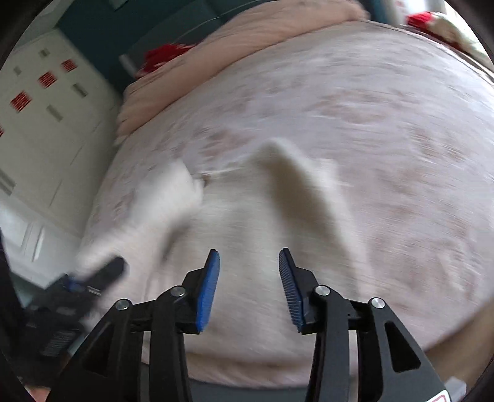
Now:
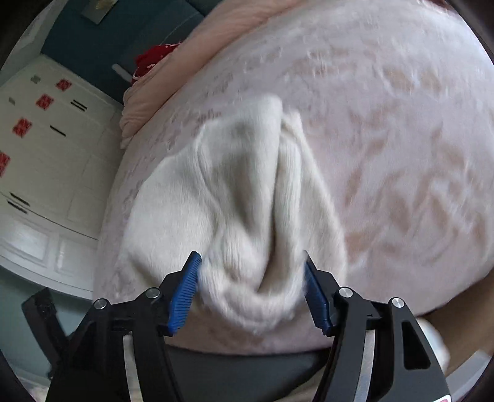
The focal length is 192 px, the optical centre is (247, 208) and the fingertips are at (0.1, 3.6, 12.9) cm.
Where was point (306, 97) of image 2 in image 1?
[334, 142]
